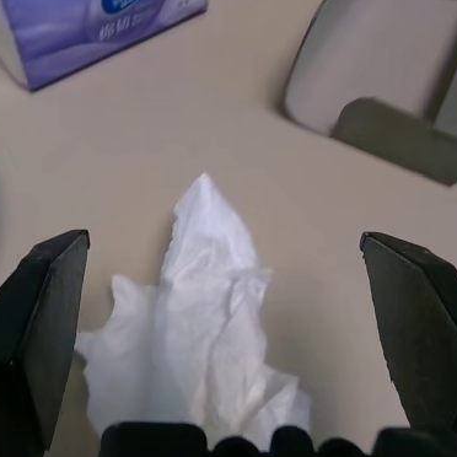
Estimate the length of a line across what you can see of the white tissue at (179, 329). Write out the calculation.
True span ≈ 5.9 cm
Edge pixels: (86, 358), (261, 304)
Span in the image = √((261 - 86)² + (358 - 304)²) = 183 px
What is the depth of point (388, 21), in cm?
27.2
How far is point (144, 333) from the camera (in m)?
0.16
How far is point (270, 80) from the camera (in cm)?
24.9
